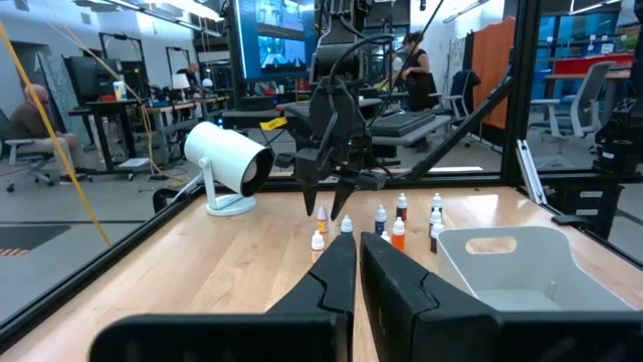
What's the overall length of the big white cylinder at (239, 159), in centimetres?
16.9 cm

The big white cylinder at (239, 159) and the tiny bottle at (398, 225): which is further from the camera?
The big white cylinder

How far should the jaws open to grab the big white cylinder at (239, 159), in centimetres?
9.2 cm

